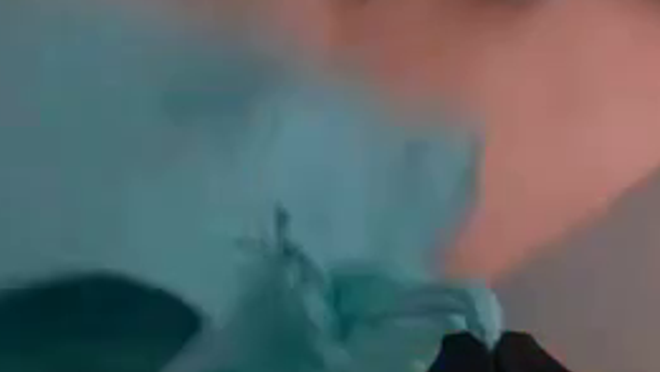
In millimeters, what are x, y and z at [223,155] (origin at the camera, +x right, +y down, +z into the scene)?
(-44, -12, 353)

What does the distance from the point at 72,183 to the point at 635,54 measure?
0.36 metres

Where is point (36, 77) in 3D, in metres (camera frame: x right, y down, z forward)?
(-0.116, -0.043, 0.342)

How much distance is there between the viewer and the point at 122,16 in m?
0.37

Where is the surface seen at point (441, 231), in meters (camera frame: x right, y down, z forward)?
(0.055, 0.022, 0.394)

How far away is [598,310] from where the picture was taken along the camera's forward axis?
24.5 centimetres

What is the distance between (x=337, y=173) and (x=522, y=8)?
0.19 meters

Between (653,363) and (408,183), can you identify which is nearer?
(653,363)

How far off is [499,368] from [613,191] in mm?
403

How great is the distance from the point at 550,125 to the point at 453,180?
8.9 cm

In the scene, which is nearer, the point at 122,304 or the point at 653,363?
the point at 653,363

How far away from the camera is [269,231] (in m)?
0.34

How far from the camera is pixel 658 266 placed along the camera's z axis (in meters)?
0.23

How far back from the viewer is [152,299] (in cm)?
30.8

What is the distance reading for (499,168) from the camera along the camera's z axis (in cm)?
43.4

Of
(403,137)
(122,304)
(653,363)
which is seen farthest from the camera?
(403,137)

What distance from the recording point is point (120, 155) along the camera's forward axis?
1.107ft

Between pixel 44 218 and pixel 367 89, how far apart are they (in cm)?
17.4

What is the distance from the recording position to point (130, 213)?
32.5cm

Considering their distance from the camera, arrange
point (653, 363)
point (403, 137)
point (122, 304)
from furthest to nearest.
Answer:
point (403, 137), point (122, 304), point (653, 363)

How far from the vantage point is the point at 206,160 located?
0.35m

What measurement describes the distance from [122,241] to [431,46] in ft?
0.69

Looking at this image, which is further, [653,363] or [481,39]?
[481,39]
